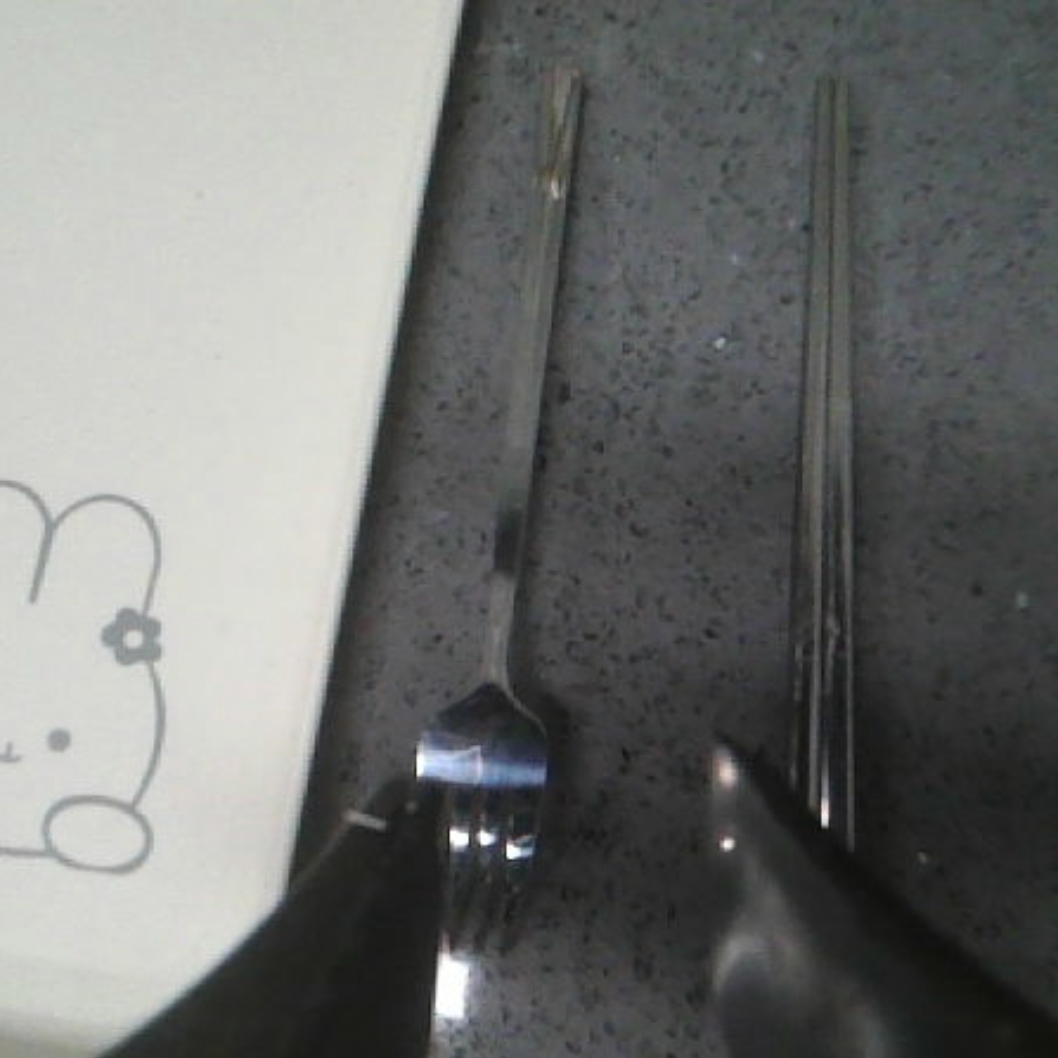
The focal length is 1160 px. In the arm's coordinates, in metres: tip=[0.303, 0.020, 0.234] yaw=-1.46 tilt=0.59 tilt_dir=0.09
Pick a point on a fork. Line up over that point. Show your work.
Fork: pixel (484, 746)
Going straight down, the gripper lands at: (576, 837)
Error right in the image ≈ -0.017 m
Error up in the image ≈ 0.017 m
Image right, in the arm's axes = (cos(yaw), sin(yaw)) = (cos(-1.46), sin(-1.46)) = (0.111, -0.994)
Image up, in the arm's axes = (-sin(yaw), cos(yaw)) = (0.994, 0.111)
Move = error right × image right + error up × image up = -0.017 × (0.111, -0.994) + 0.017 × (0.994, 0.111) = (0.015, 0.019) m
Target = tip + move = (0.303, 0.020) + (0.015, 0.019) = (0.318, 0.039) m
Length of the move = √(0.015² + 0.019²) = 0.024 m
Lined up before the move (within 0.02 m)? 0.024 ≥ 0.02, so no
